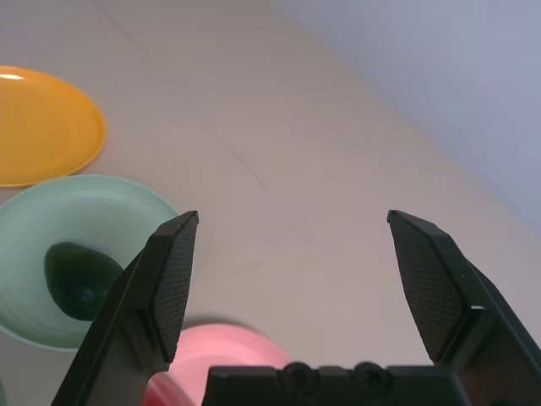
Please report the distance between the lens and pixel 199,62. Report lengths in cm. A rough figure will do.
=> Close to 66 cm.
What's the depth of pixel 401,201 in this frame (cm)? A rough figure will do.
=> Maybe 65 cm.
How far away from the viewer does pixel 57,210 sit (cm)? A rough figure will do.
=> It's 35 cm away.
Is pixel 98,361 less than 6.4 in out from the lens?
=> Yes.
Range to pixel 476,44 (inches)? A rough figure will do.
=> Depth: 27 in.
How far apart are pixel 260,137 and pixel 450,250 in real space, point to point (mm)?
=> About 516 mm apart.
